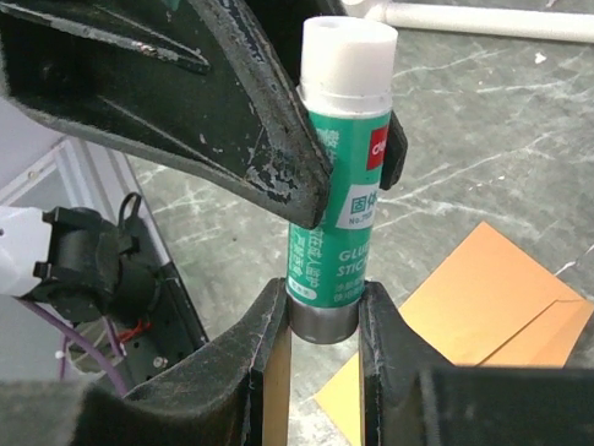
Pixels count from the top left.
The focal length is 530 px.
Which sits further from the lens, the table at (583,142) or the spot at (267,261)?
spot at (267,261)
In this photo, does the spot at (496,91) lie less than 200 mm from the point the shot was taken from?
No.
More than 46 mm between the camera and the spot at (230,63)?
Yes.
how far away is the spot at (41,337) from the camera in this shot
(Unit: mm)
633
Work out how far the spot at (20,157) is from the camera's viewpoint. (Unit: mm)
755
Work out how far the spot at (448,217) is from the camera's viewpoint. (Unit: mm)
485
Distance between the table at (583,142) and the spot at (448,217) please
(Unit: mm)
139
